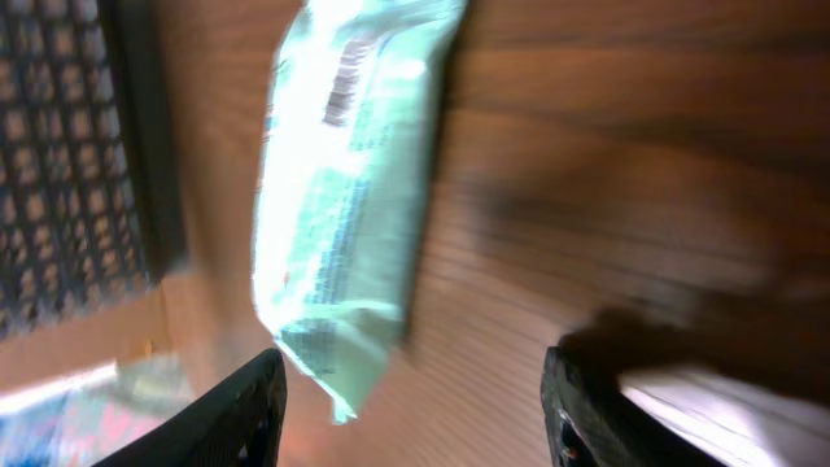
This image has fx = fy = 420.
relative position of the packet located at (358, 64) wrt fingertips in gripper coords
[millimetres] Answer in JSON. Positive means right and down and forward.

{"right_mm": -13, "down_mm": -66, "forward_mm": 41}

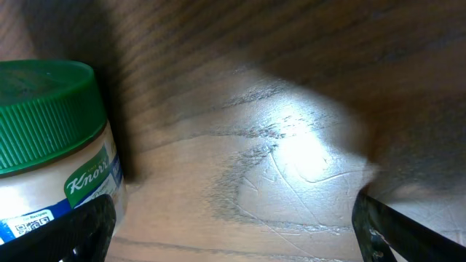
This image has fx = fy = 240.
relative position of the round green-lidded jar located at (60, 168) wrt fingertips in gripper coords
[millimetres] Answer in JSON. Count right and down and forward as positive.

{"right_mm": -62, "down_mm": -23, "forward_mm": 0}

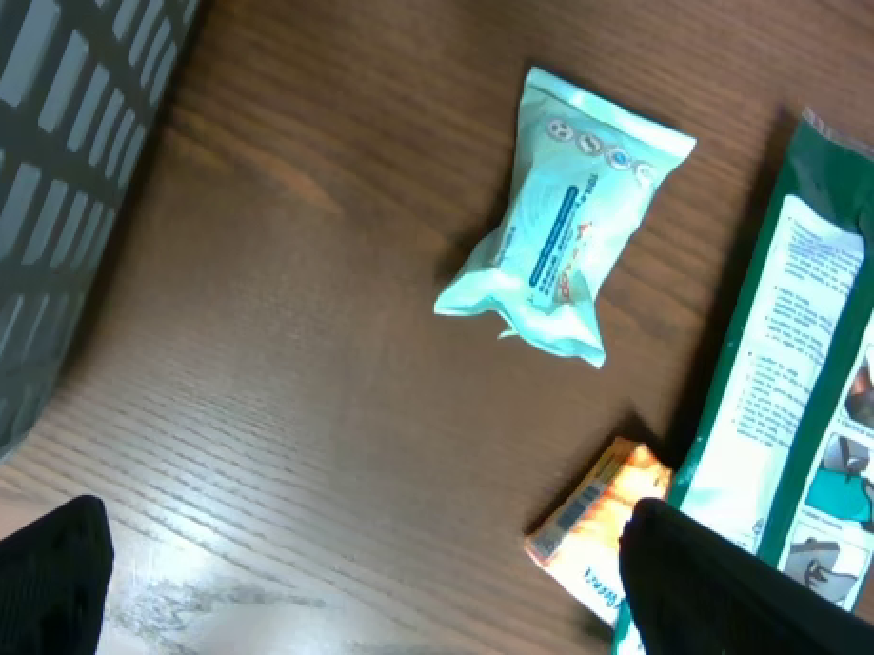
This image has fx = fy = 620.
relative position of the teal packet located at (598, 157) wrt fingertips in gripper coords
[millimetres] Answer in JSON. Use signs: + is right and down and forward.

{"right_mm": 109, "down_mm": -12, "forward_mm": 216}

